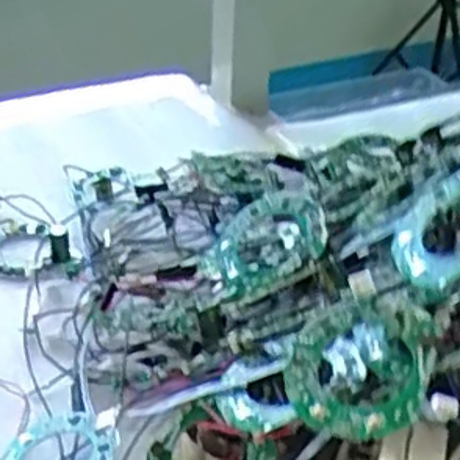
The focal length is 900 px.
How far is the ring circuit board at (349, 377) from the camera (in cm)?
37.3
